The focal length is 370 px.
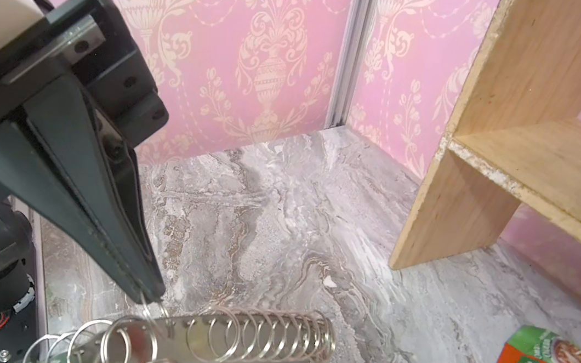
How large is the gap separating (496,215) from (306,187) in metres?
0.300

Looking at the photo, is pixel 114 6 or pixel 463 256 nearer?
pixel 114 6

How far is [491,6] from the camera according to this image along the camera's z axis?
0.692 meters

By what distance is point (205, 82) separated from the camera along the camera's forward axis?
0.783 m

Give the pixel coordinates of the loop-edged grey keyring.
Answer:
[176, 338]

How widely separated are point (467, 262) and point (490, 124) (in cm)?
23.9

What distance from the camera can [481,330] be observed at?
1.778ft

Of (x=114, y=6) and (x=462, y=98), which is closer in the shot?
(x=114, y=6)

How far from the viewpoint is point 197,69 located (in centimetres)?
75.8

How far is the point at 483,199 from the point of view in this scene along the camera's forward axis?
0.593 metres

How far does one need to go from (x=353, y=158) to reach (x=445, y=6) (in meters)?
0.297

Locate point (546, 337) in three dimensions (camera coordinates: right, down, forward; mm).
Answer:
(316, 189, 537)

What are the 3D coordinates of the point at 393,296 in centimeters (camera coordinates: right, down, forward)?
(14.0, 15.7, 56.2)

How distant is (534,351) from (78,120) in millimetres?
584

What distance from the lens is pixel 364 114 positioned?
38.04 inches

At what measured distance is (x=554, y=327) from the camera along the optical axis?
0.573 m

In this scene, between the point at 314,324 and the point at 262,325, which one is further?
the point at 314,324

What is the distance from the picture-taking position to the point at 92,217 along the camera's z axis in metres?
0.123
